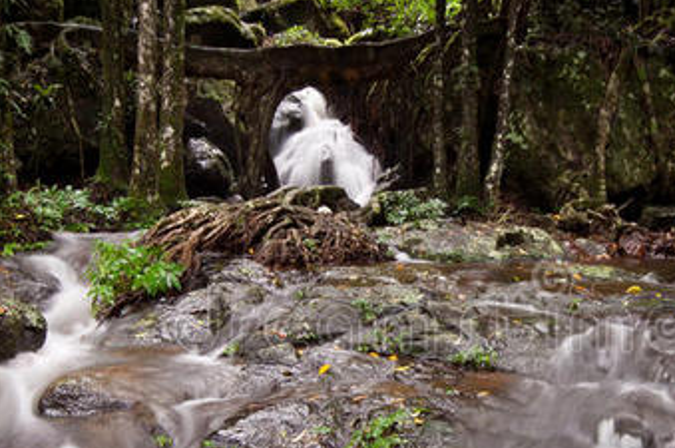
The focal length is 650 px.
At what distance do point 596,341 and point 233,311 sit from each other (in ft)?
10.9

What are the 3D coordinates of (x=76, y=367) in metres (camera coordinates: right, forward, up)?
(-2.06, 5.54, -1.18)

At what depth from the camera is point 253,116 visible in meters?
13.6

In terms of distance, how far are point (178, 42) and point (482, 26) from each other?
5.68 m

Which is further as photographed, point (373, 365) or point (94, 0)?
point (94, 0)

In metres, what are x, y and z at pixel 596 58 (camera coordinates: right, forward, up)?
(4.82, 11.85, 3.04)

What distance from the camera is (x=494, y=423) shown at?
13.7 ft

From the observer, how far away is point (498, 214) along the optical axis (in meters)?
11.0

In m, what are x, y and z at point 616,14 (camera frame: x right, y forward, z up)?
(5.28, 12.10, 3.92)

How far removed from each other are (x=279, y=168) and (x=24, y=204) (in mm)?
7655

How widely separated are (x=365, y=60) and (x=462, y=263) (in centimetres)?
634

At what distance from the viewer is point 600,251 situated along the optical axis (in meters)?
9.26

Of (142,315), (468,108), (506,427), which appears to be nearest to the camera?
(506,427)

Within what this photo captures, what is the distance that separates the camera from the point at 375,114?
14.5 m

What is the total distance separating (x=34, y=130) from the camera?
12634 mm

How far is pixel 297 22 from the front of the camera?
20.9m

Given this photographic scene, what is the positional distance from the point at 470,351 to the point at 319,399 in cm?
148

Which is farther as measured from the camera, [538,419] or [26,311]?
[26,311]

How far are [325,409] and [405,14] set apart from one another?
1336cm

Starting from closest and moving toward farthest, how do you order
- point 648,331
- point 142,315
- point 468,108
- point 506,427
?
point 506,427
point 648,331
point 142,315
point 468,108

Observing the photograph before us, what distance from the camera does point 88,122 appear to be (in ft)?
43.2

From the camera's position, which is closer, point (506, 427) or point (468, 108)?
point (506, 427)

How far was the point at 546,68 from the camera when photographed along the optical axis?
12.0 meters
